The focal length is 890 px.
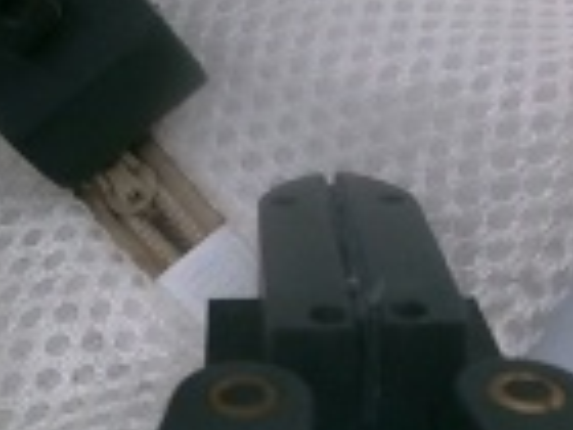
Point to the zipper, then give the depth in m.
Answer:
[145, 206], 0.105 m

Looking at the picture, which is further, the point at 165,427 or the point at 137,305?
the point at 137,305

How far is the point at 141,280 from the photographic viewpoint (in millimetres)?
101

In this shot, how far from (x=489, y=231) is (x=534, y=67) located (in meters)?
0.022

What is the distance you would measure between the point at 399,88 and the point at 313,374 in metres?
0.044

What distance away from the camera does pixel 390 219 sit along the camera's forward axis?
3.52 inches

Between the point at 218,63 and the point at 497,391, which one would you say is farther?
the point at 218,63

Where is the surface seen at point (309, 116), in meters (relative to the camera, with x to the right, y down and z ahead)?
(0.003, -0.012, 0.109)

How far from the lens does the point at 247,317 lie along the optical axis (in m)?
0.082

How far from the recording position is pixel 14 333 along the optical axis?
98 millimetres

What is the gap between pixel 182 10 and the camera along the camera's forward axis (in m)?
0.137

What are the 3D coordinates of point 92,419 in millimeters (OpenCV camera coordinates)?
(-21, 22, 94)

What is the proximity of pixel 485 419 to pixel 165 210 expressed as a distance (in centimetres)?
5.2

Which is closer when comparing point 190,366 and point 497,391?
point 497,391

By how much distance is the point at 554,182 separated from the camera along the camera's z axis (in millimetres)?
101

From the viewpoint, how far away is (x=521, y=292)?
3.87 inches

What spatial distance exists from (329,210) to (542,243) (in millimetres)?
25

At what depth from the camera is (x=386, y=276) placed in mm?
80
